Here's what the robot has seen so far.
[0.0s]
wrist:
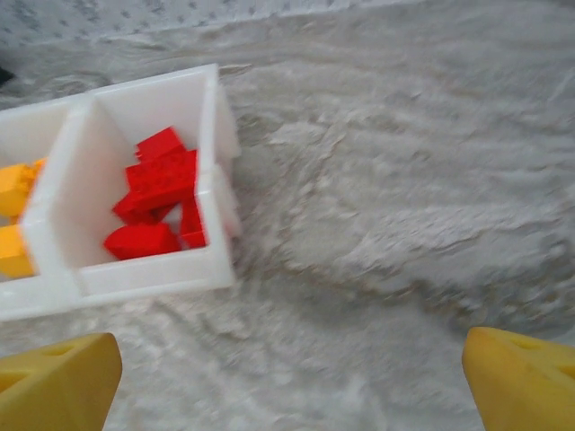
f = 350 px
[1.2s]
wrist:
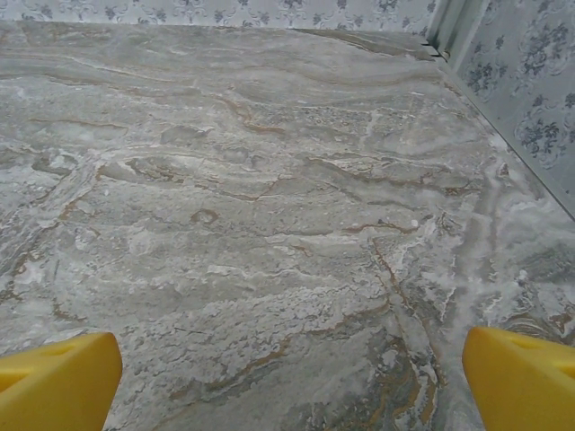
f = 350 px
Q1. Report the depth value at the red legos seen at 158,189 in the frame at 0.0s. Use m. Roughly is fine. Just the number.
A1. 0.26

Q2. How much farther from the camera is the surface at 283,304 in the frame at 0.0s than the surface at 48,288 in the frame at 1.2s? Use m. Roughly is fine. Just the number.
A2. 0.08

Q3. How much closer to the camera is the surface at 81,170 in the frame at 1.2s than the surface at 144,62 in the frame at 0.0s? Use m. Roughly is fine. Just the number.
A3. 0.26

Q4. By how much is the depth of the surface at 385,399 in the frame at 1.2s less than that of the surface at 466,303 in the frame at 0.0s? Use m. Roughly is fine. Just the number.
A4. 0.08

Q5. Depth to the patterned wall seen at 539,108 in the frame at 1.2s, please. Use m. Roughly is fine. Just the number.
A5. 0.33

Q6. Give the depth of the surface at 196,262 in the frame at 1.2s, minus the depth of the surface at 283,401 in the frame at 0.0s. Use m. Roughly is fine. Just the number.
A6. -0.03

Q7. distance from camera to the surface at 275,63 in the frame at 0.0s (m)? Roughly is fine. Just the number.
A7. 0.42

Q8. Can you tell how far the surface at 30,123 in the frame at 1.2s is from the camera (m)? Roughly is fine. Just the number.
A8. 0.24

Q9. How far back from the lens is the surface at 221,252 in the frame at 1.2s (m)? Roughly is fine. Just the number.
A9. 0.19

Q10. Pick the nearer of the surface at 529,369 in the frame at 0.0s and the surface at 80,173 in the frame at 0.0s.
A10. surface at 529,369 in the frame at 0.0s

